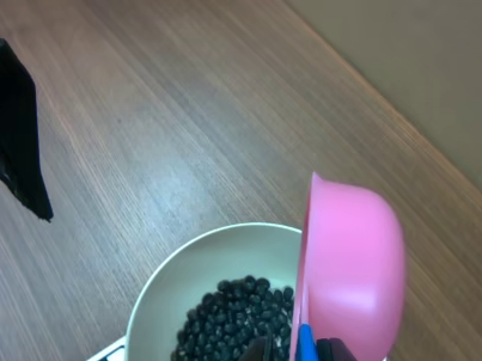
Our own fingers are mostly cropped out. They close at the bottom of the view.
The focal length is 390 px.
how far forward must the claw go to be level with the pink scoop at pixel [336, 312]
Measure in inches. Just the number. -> 0.9
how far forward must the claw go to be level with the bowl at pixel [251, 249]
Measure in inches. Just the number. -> 7.9
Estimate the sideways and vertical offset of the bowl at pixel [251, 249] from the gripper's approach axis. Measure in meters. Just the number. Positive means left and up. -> 0.040, -0.084
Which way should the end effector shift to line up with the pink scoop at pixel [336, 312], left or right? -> right
